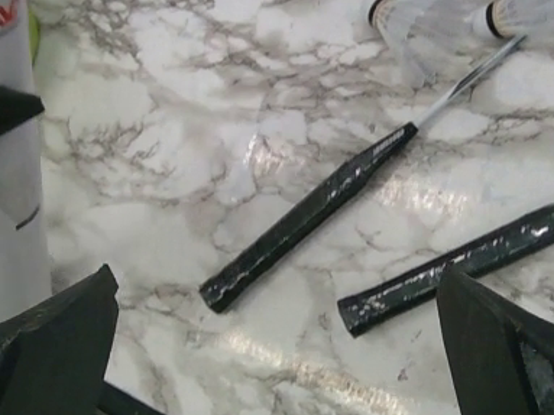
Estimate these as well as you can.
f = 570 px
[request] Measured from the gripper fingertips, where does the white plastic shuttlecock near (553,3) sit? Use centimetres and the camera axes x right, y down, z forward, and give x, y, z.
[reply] 16.5, -14.6, 20.3
